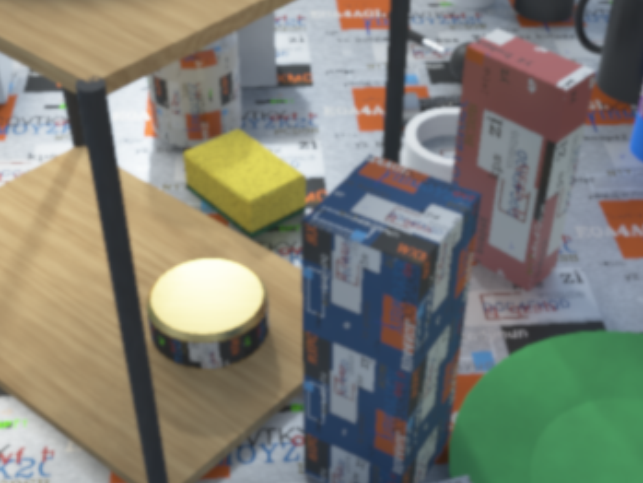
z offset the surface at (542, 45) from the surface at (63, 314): 13.5 in.
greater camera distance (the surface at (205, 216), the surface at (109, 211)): The surface at (205, 216).
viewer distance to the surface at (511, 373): 27.7 in.
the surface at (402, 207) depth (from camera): 21.0 in.
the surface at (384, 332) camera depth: 21.2 in.
